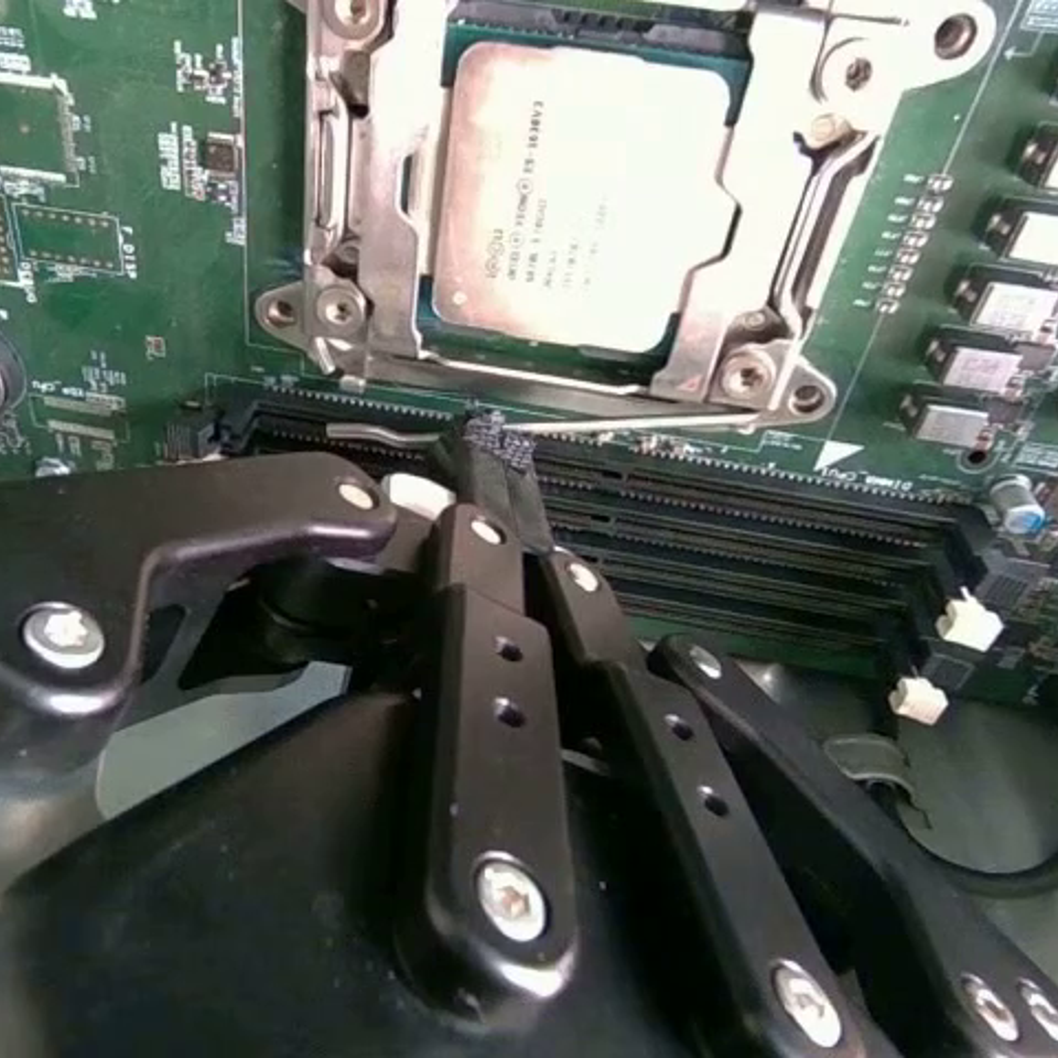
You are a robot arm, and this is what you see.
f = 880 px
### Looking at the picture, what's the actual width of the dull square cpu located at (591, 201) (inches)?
1.7 inches

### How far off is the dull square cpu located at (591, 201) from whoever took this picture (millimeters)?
130 millimeters

